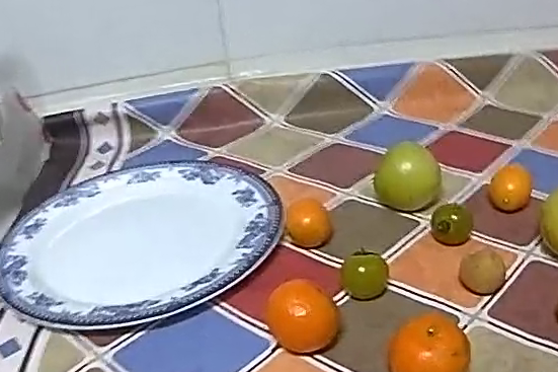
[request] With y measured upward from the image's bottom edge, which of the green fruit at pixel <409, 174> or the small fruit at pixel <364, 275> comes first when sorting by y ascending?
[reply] the small fruit
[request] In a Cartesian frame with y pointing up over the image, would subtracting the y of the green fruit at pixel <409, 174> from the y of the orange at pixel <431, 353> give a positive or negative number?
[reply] negative
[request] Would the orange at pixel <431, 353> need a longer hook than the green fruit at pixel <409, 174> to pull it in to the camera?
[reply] no
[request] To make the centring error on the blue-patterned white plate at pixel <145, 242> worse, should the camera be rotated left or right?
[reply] right
